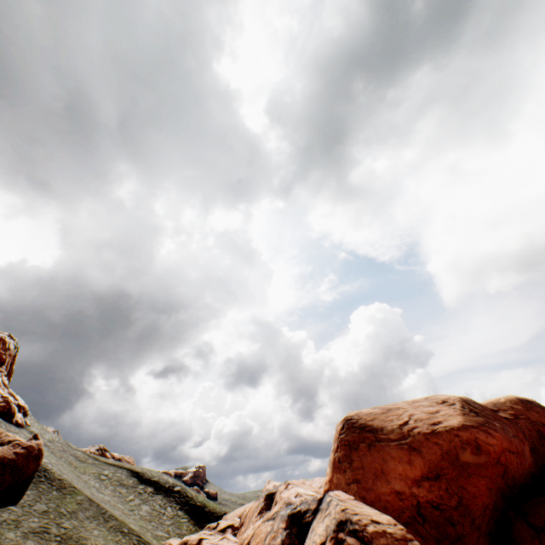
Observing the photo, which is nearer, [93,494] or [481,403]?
[481,403]

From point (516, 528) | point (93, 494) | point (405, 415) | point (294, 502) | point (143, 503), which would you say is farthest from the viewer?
point (143, 503)

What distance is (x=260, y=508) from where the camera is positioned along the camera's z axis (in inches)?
1041

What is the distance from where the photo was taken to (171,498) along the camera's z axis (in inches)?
1825

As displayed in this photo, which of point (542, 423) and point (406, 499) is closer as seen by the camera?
point (406, 499)

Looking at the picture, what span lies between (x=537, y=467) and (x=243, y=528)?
26.3 meters

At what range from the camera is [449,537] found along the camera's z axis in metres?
13.8

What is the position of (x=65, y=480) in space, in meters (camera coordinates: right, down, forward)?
(-22.41, 22.60, 29.58)

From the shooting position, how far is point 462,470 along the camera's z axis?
15109 mm

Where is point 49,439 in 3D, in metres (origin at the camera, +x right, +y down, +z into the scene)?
(-39.68, 29.82, 48.56)

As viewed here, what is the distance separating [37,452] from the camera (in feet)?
93.6

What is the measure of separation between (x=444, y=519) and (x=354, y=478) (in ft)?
15.2

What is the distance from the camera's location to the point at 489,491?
1470 cm

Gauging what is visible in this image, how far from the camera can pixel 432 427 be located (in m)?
16.6

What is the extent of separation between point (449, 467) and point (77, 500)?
34361 mm

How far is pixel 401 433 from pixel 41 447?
3625cm

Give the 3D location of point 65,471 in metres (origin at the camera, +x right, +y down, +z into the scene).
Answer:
(-27.30, 26.29, 36.03)

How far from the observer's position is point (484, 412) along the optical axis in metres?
19.6

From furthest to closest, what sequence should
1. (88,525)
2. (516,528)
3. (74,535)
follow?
(88,525) → (74,535) → (516,528)

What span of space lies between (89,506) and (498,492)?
35.4m

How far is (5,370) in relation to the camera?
48.4m

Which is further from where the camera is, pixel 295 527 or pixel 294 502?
pixel 294 502

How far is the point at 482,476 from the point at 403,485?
4.34 m
